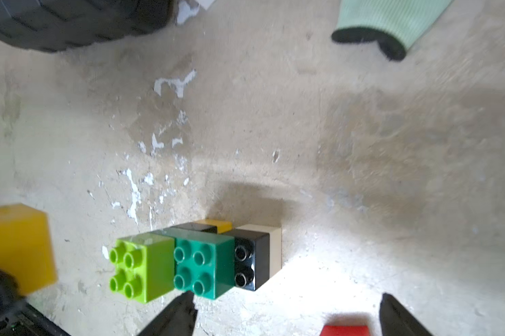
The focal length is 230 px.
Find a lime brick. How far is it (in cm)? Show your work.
Pixel: (141, 253)
Edges: (116, 267), (174, 267)
Size in the image = 174 - 116 = 58 px
True size ~ 3.4 cm
Distance = focal length * true size / size in the image = 230 * 3.4 / 58 = 13.5 cm
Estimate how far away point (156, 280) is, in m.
0.137
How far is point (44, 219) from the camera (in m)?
0.101
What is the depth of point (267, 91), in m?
0.188
